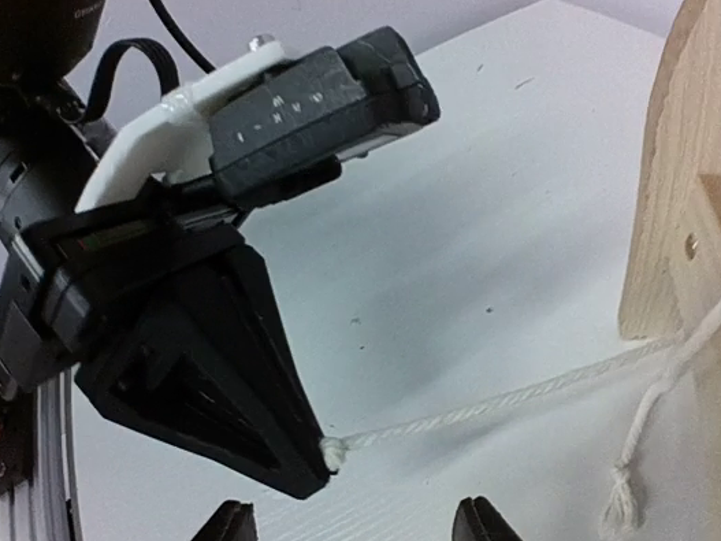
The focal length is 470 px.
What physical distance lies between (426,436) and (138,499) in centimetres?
20.3

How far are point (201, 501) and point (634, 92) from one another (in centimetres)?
47.9

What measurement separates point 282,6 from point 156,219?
0.423m

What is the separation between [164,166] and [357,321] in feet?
0.675

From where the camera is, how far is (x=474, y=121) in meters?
0.405

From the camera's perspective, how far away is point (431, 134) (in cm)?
41.3

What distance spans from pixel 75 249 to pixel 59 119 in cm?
7.2

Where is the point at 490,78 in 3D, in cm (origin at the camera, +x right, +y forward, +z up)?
(13.3, 44.3, 19.6)

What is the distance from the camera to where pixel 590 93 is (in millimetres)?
379

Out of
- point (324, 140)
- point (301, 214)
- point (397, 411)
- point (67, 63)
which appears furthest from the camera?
point (301, 214)

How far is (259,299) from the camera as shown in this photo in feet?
0.475

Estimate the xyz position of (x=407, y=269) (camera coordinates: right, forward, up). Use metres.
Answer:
(0.032, 0.323, 0.001)

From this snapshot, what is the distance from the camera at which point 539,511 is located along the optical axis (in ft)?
0.650

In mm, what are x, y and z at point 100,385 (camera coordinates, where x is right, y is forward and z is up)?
(-80, 127, -35)

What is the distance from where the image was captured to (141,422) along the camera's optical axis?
0.443ft

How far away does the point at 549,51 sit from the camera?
44.7cm

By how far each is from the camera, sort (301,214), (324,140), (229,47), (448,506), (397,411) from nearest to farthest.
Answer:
(324,140) → (448,506) → (397,411) → (301,214) → (229,47)

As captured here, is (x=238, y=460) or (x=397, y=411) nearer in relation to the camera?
(x=238, y=460)

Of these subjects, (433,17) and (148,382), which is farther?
(433,17)

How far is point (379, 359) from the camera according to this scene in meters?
0.286

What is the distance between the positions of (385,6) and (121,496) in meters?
0.562

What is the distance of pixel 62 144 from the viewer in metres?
0.133

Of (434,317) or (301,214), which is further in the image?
(301,214)
